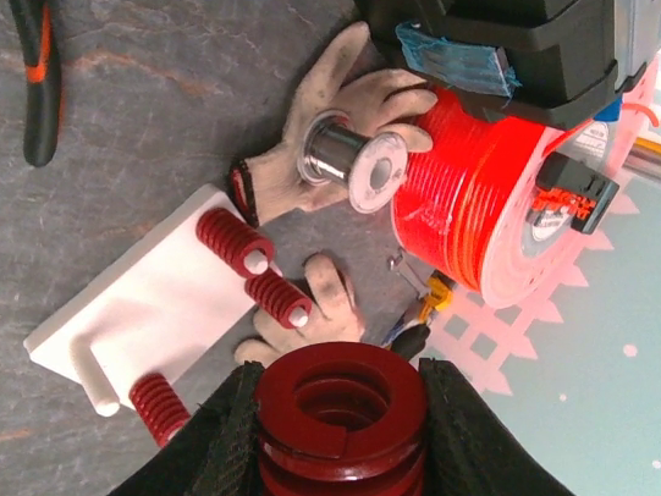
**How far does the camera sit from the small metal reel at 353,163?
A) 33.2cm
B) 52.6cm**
A) 33.2cm

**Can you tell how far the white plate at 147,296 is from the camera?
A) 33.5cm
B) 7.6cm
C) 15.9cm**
A) 33.5cm

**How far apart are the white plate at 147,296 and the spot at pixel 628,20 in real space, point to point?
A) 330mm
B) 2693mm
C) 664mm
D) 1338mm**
A) 330mm

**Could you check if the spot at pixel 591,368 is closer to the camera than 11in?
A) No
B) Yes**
A) No

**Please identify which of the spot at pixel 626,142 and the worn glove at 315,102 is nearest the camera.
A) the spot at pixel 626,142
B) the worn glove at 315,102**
B) the worn glove at 315,102

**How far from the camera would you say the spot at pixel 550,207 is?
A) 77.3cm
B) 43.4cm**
B) 43.4cm

